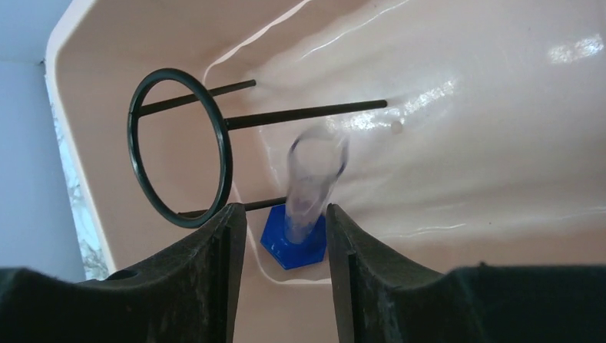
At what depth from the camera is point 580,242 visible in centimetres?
18.6

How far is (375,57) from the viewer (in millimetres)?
232

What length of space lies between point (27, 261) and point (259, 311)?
60.6 centimetres

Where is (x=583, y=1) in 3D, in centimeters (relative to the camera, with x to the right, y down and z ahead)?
(14.0, -8.6, 16.8)

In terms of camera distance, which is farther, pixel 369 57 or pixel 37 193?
pixel 37 193

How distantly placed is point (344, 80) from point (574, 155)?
0.482ft

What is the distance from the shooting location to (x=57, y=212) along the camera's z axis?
2.067 ft

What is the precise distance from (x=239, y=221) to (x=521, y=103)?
0.557 ft

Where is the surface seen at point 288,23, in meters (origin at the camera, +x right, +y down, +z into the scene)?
(-0.010, -0.103, 0.231)

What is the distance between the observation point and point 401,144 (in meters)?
0.231

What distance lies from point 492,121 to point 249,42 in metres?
0.173

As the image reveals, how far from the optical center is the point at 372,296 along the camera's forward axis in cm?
7.1

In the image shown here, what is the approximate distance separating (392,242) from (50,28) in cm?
61.3

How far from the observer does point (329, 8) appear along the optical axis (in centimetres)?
21.8

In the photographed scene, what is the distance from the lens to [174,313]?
7.2 cm

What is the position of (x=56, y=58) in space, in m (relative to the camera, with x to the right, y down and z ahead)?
(-0.140, -0.064, 0.184)

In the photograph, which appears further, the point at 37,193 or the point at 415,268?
the point at 37,193

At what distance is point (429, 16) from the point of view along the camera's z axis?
0.208 m

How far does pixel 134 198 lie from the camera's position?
202mm

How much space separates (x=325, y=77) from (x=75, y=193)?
54.6 cm

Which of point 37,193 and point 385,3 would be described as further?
point 37,193

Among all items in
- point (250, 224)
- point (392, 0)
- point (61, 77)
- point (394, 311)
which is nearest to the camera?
point (394, 311)

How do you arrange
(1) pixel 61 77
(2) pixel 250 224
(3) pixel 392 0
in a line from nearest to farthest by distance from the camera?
(1) pixel 61 77, (3) pixel 392 0, (2) pixel 250 224
